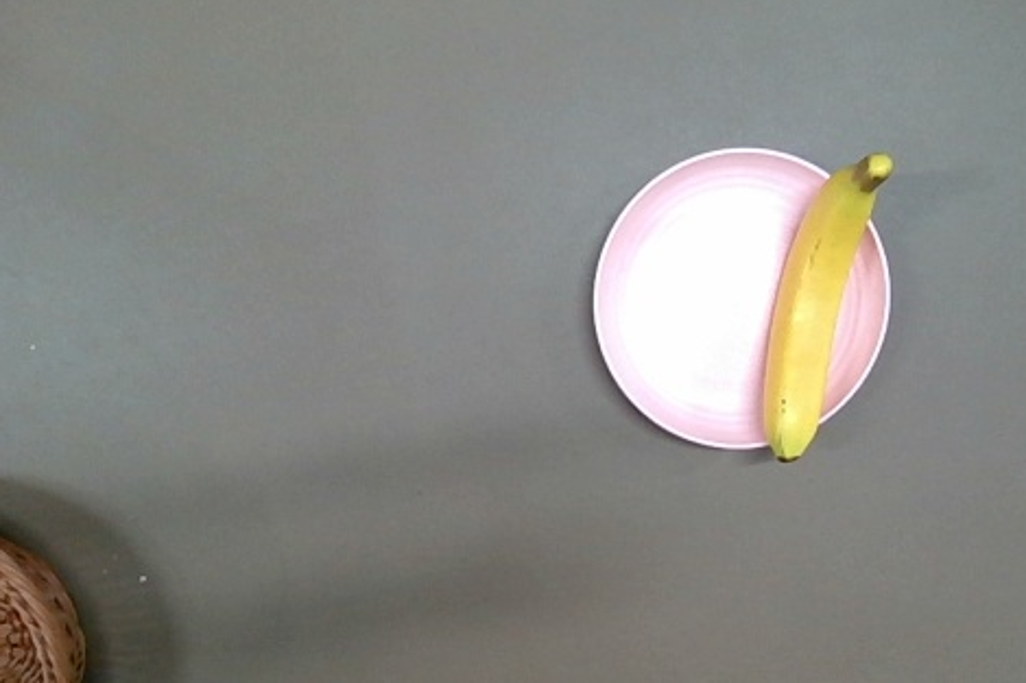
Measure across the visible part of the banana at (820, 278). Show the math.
Actual size ≈ 18.1 cm
Edge pixels: (771, 449), (853, 164)
Size in pixels = √((853 − 771)² + (449 − 164)²) = 297 px
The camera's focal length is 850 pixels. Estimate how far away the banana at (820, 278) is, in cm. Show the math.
Depth = focal length × actual size ÷ size in pixels = 850 × 18.1 ÷ 297 = 51.8 cm
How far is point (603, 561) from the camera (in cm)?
61.0
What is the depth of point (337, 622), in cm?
61.7
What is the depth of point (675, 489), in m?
0.601
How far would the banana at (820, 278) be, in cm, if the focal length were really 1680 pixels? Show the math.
Depth = focal length × actual size ÷ size in pixels = 1680 × 18.1 ÷ 297 = 102.4 cm
